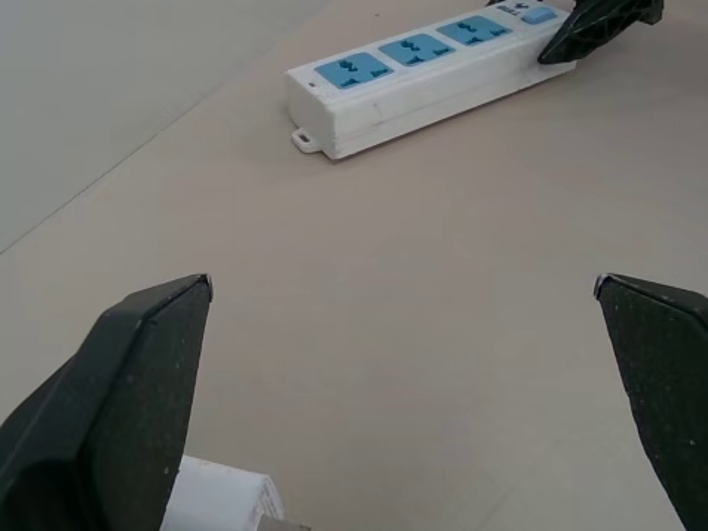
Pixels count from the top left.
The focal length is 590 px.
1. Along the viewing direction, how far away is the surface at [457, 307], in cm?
Somewhere near 23.6 cm.
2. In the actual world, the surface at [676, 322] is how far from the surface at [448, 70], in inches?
About 9.9 in, straight-line.
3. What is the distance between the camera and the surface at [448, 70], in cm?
That's 30.6 cm.
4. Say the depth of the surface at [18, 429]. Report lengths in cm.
6.1 cm, roughly.
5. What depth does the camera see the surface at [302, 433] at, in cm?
Looks like 20.1 cm.
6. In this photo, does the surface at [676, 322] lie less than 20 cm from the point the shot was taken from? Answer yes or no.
Yes
